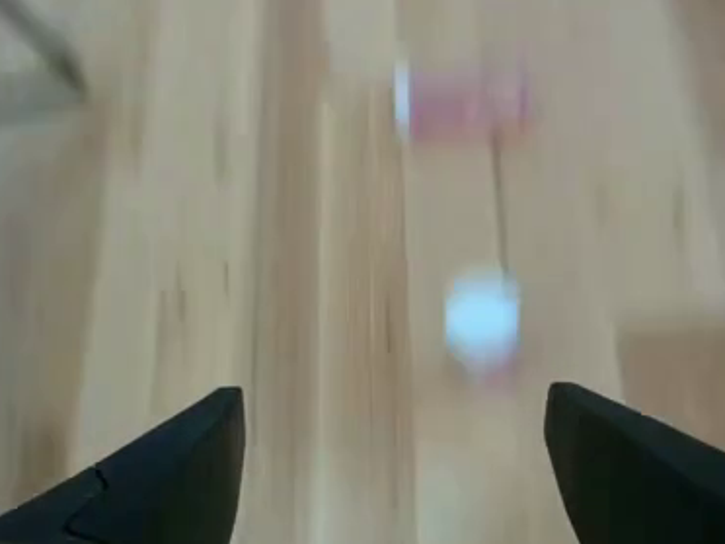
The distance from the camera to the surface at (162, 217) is 355 mm.
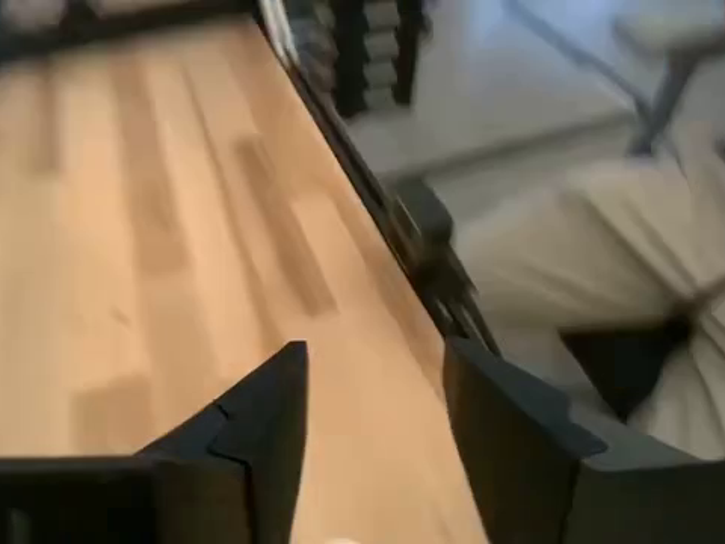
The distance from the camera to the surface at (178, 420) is 287 mm.
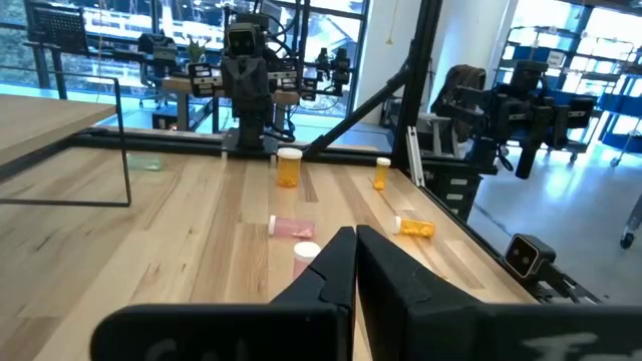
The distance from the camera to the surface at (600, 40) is 4120 mm.
